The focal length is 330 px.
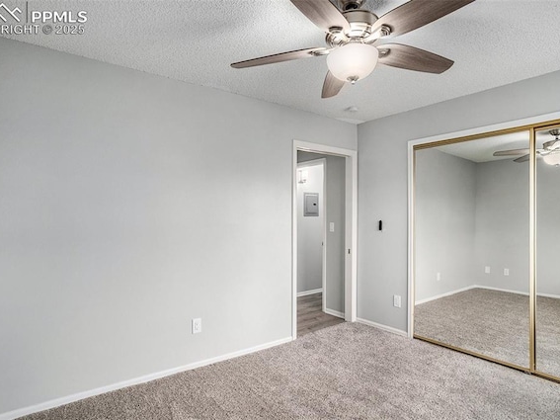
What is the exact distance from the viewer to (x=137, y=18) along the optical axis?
6.35ft

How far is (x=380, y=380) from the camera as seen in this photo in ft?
8.62

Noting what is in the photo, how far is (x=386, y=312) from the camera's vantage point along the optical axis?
12.5 ft

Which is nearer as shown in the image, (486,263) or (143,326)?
(143,326)

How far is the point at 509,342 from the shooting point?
2929 millimetres

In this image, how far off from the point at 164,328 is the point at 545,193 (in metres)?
3.33

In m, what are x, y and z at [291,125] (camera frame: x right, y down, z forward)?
(0.13, -0.91, 3.57)

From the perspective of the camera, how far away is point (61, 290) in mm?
2288

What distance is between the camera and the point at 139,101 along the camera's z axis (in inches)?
104

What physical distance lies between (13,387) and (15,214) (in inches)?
43.6

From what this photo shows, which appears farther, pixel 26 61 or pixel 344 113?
pixel 344 113

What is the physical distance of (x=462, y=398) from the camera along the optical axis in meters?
2.37

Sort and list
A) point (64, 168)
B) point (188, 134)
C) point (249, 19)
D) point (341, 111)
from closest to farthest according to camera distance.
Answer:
1. point (249, 19)
2. point (64, 168)
3. point (188, 134)
4. point (341, 111)

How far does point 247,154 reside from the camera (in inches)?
127

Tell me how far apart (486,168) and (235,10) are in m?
2.60

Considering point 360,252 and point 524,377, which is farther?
point 360,252

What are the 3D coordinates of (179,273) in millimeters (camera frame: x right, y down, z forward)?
(-847, 531, 2790)

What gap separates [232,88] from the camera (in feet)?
9.91

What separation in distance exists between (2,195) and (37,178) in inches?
8.3

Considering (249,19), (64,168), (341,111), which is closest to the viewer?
(249,19)

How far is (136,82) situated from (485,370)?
372 cm

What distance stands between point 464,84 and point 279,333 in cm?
293

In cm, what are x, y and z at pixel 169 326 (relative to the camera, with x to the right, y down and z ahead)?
(-91, 96, 274)
